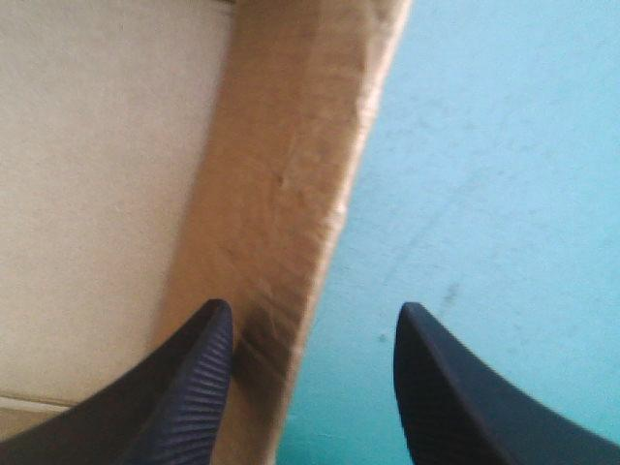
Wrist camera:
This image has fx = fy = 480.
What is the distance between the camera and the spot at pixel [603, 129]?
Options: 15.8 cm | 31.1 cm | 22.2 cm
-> 22.2 cm
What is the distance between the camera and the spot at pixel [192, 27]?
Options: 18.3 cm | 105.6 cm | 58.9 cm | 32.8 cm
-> 18.3 cm
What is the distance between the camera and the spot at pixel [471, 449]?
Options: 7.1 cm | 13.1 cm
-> 7.1 cm
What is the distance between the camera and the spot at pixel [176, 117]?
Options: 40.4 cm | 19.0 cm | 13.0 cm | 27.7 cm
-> 19.0 cm
